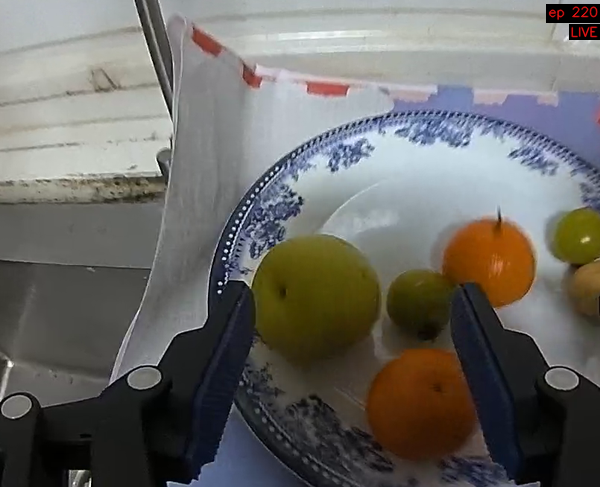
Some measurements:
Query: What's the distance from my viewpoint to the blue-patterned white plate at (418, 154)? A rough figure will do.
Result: Approximately 10in
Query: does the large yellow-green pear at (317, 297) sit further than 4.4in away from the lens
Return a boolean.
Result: True
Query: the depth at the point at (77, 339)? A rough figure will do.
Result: Approximately 13in
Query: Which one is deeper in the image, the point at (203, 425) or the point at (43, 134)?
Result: The point at (43, 134)
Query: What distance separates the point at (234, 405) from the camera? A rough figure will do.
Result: Approximately 7in
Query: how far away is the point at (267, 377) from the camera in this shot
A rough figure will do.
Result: Approximately 7in
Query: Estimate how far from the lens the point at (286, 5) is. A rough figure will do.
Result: Approximately 10in
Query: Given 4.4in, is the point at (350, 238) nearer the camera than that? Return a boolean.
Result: False
